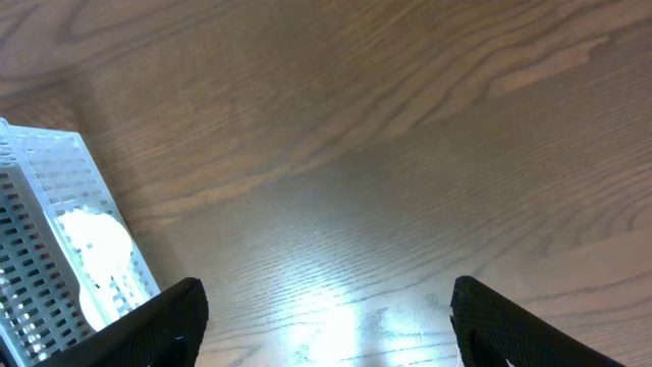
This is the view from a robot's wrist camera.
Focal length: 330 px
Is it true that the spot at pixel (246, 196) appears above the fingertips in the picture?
Yes.
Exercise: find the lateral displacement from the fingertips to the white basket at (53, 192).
I'd say 26.6 centimeters to the left.
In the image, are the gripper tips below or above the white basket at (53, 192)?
The gripper tips appear below the white basket at (53, 192) in the image.
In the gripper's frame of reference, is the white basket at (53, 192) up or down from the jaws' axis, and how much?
Go 7.1 centimeters down.
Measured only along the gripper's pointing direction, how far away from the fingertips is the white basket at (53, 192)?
21.4 centimeters ahead.
